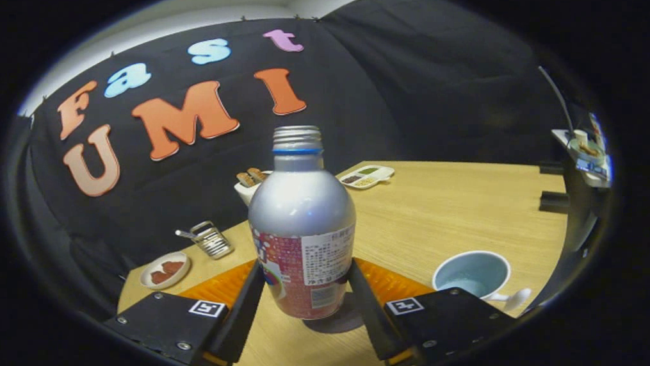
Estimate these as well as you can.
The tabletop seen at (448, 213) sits 305 mm from the camera.
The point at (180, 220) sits 532 mm from the camera.
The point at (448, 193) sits 357 mm from the camera.
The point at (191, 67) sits 465 mm from the camera.
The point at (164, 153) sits 481 mm from the camera.
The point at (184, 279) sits 334 mm from the camera.
